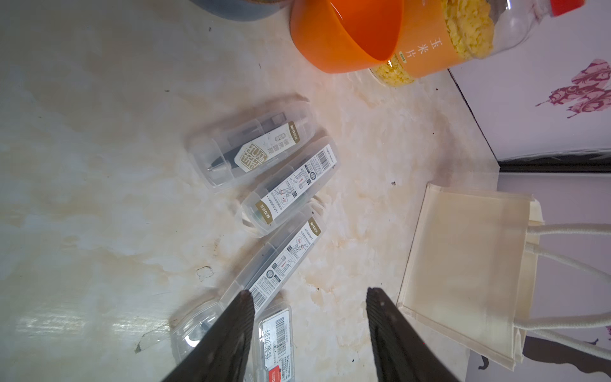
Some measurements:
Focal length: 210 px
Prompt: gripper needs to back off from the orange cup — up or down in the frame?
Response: down

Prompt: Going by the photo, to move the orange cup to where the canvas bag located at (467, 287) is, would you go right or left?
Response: right

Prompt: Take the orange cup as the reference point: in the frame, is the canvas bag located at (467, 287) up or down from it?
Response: down

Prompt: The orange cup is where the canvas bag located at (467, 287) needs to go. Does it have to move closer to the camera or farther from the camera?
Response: closer

